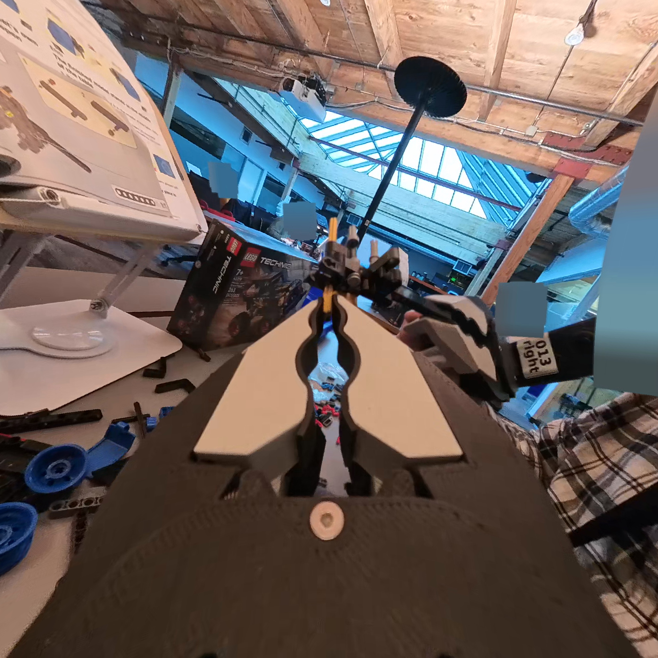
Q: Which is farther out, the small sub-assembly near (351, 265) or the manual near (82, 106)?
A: The manual
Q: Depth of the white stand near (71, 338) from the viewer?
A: 32.2 centimetres
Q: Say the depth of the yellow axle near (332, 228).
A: 16.3 centimetres
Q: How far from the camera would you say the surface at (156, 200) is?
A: 32.3 centimetres
